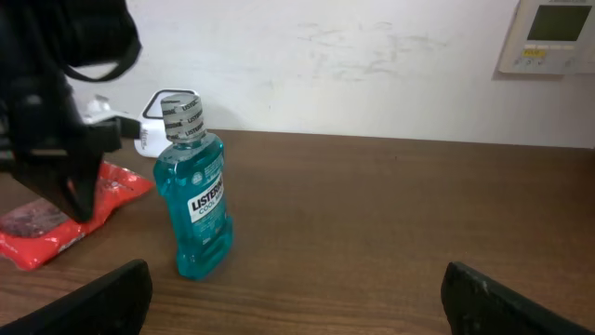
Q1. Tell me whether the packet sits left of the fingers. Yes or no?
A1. Yes

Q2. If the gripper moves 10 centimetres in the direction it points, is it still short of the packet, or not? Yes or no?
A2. Yes

